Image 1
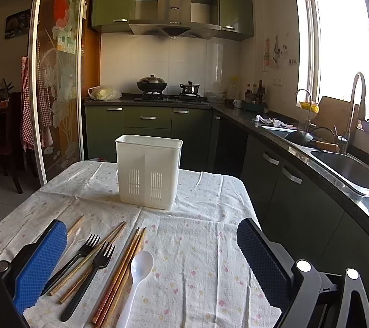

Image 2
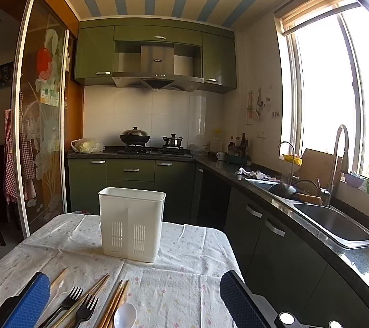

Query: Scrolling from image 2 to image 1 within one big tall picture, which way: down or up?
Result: down
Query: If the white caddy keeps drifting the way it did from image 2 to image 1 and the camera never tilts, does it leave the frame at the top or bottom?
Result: top
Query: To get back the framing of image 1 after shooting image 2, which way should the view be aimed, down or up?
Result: down
